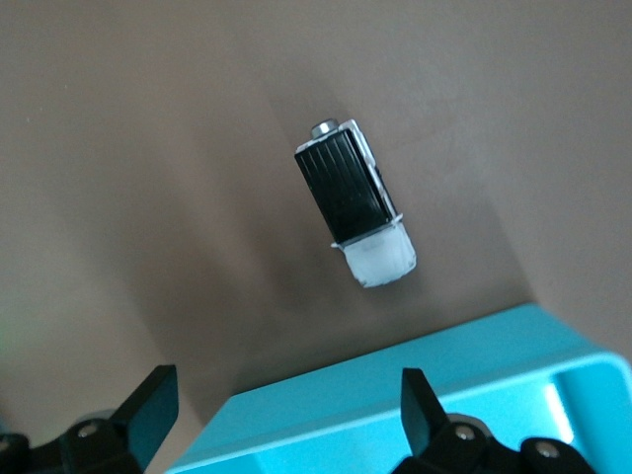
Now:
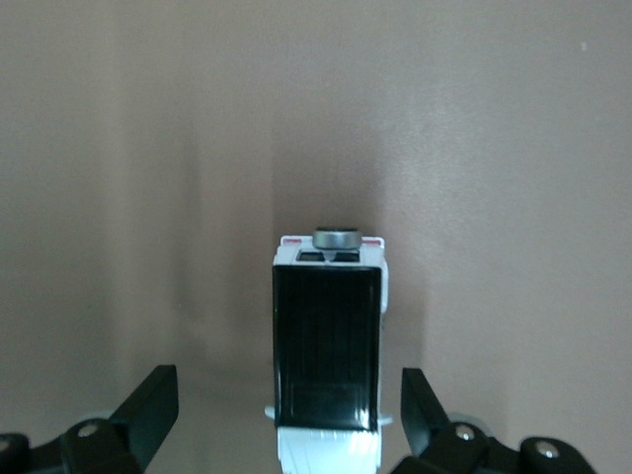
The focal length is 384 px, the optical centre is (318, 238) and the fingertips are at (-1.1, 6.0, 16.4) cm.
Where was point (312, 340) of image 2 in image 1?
[333, 186]
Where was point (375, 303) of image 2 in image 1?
[355, 147]
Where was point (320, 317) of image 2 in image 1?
[330, 171]
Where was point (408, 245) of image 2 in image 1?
[372, 120]
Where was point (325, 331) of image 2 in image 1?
[336, 177]
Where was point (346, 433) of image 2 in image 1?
[377, 230]
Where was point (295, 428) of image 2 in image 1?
[349, 241]
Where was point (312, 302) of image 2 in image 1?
[322, 165]
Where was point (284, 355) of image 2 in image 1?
[323, 202]
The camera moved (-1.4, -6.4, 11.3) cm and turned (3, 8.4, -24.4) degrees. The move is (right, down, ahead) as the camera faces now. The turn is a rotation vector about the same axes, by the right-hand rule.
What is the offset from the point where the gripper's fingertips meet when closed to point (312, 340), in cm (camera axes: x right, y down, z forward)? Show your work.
Same point in image 1: (333, 186)
Lens distortion: small
Without the rotation = (333, 186) rotated by (-3, -8.4, 24.4) degrees = (294, 205)
Disparity in y = 205 − 340 = -135 px
Pixels from centre = 205 − 238 = -33 px
Depth = (focal length × move down − pixels from centre × move ahead) / disparity = (384 × (-6.4) − (-33) × 11.3) / (-135) = (-2457.6 − (-372.9)) / (-135) = -2084.7 / (-135) = 15.4 cm
Right of the camera = (x − centre x) × depth / focal length = (312 − 318) × 15.4 / 384 = -0.2 cm
Down from the camera = (y − centre y) × depth / focal length = (340 − 238) × 15.4 / 384 = 4.1 cm
From the fingertips = (right, down, depth) − fingertips = (-0.2, 4.1, 15.4) − (-1.1, 6.0, 16.4) = (0.9, -1.9, -1.0) cm
Is that point where the fingertips would close? no
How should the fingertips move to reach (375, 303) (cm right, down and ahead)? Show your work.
Same point in image 1: (355, 147)
Lens distortion: small
Without the rotation = (355, 147) rotated by (-3, -8.4, 24.4) degrees = (330, 179)
Disparity in y = 179 − 303 = -124 px
Pixels from centre = 179 − 238 = -59 px
Depth = (focal length × move down − pixels from centre × move ahead) / disparity = (384 × (-6.4) − (-59) × 11.3) / (-124) = (-2457.6 − (-666.7)) / (-124) = -1790.9 / (-124) = 14.4 cm
Right of the camera = (x − centre x) × depth / focal length = (375 − 318) × 14.4 / 384 = 2.1 cm
Down from the camera = (y − centre y) × depth / focal length = (303 − 238) × 14.4 / 384 = 2.4 cm
From the fingertips = (right, down, depth) − fingertips = (2.1, 2.4, 14.4) − (-1.1, 6.0, 16.4) = (3.2, -3.6, -2.0) cm
Is that point where the fingertips would close? no
